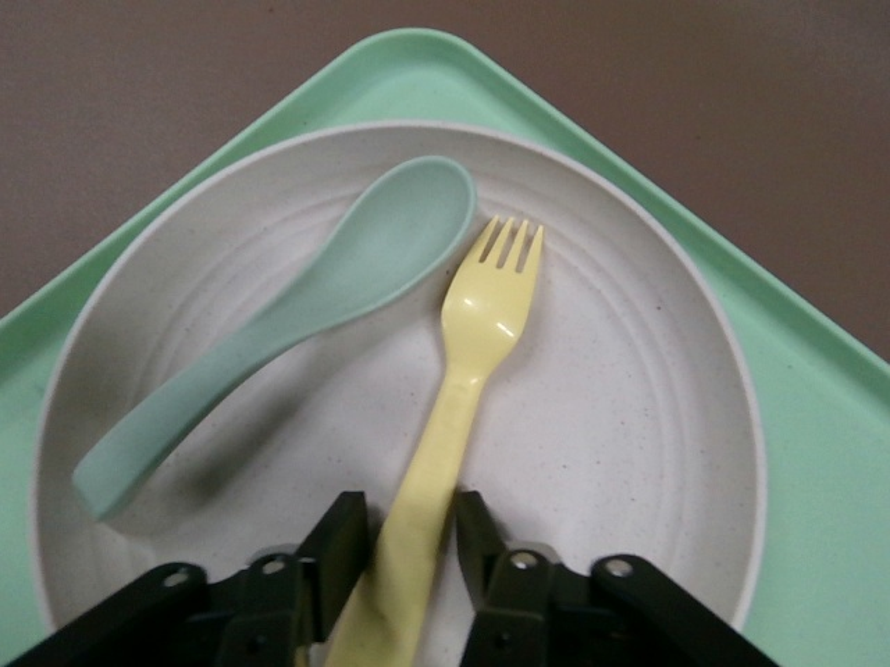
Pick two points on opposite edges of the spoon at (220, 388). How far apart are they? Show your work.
Real span ≈ 14.1 cm
Endpoints: (87, 505), (466, 173)
Apparent span = √((466 - 87)² + (505 - 173)²) = 504 px
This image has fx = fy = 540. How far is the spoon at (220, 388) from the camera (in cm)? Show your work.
Depth = focal length · real span / apparent span = 540 · 14.1 / 504 = 15.1 cm
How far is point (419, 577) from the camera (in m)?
0.142
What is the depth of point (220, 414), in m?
0.165
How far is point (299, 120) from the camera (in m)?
0.197
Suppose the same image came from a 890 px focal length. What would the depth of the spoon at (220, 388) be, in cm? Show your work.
Depth = focal length · real span / apparent span = 890 · 14.1 / 504 = 24.9 cm
